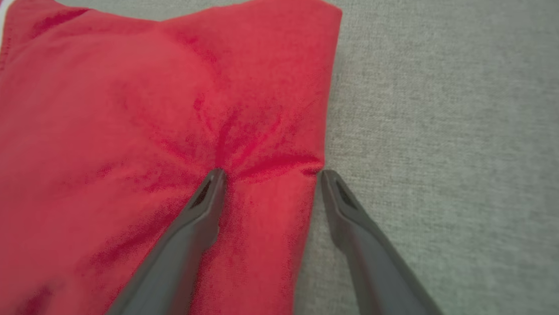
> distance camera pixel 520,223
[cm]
8.5 cm, roughly.
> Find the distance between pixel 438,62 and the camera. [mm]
It's 125 mm away.
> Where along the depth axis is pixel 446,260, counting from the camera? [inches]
Its depth is about 3.3 in.
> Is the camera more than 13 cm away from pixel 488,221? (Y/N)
N
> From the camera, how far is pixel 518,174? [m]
It's about 0.093 m away.
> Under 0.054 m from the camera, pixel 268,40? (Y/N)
N
